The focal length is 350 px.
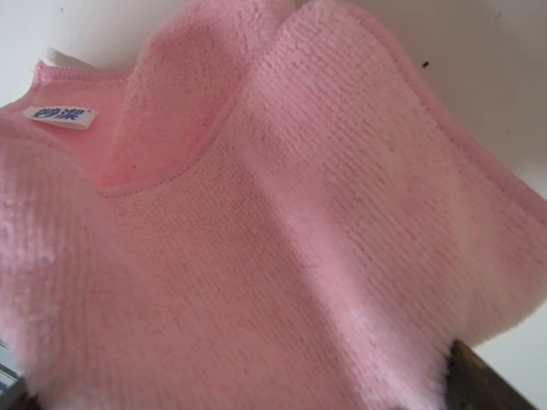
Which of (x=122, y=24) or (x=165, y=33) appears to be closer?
(x=165, y=33)

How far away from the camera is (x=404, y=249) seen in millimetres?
96

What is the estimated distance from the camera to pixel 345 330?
0.326 ft

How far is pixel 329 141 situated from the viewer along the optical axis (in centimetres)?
10.5

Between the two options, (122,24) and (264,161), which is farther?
(122,24)

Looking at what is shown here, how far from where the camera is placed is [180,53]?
13.2cm

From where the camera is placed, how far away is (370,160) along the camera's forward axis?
0.102 m

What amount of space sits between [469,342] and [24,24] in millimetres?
226

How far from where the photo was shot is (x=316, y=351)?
0.099 metres

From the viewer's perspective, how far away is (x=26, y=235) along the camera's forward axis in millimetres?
75

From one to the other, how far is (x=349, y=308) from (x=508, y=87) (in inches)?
4.25

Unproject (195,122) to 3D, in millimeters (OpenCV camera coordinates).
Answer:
(-32, -32, 138)

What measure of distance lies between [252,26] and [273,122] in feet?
0.115

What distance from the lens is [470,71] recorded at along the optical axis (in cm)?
13.9

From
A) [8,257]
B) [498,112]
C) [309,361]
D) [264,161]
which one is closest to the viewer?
[8,257]

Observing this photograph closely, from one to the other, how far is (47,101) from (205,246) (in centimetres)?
11.2

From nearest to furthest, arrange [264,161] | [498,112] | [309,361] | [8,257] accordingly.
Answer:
[8,257], [309,361], [264,161], [498,112]

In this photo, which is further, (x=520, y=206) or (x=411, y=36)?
(x=411, y=36)

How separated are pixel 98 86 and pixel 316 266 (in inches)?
5.13

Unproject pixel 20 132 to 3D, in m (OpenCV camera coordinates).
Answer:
(-0.062, -0.017, 0.081)

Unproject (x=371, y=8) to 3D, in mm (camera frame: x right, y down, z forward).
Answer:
(39, -74, 136)

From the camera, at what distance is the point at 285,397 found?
93mm

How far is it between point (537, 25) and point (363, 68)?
7.9 centimetres
